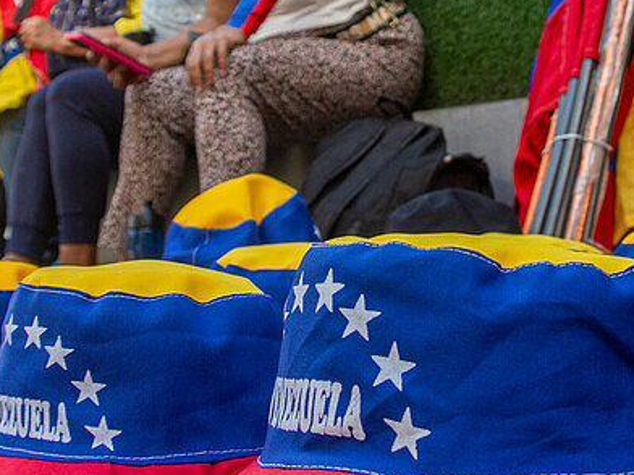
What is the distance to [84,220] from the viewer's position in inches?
107

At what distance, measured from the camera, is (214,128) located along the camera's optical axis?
2464mm

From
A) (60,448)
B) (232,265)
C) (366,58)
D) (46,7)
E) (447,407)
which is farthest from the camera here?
(46,7)

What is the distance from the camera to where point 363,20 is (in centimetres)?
257

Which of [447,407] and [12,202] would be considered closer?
[447,407]

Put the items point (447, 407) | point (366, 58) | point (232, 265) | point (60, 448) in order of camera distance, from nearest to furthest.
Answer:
point (447, 407), point (60, 448), point (232, 265), point (366, 58)

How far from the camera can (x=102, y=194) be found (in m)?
2.76

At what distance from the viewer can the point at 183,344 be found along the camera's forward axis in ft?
3.10

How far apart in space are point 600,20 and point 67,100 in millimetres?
1283

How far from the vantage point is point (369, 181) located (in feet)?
7.50

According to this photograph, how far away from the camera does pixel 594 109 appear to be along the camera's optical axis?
2.13m

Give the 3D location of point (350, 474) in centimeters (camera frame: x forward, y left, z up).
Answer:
(70, -2, -14)

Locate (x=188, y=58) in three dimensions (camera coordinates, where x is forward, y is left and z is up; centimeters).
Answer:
(250, 28, 39)

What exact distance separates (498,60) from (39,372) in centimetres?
192

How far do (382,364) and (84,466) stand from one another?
1.09ft

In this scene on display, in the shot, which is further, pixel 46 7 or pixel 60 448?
pixel 46 7

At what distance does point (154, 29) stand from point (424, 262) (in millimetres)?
2388

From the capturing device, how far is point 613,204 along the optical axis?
2166 mm

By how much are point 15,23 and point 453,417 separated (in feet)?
10.1

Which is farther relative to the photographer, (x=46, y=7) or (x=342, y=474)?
(x=46, y=7)

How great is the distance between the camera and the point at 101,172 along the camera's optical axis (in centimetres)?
276

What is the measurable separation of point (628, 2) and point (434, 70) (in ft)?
2.58

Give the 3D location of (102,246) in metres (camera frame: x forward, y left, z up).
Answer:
(2.73, 0.49, -0.02)
